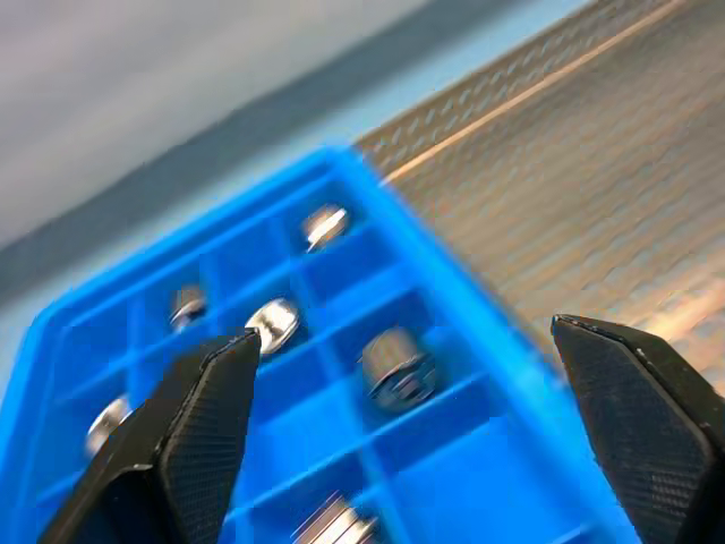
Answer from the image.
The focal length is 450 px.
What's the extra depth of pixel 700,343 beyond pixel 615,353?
111 mm
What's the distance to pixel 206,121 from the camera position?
524 mm
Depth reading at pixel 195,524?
68 mm
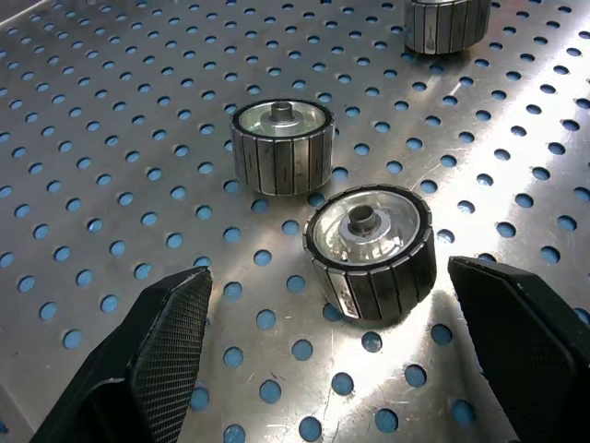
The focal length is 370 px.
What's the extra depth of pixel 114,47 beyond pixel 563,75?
41 mm
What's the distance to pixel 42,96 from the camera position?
180 mm
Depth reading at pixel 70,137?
163 mm
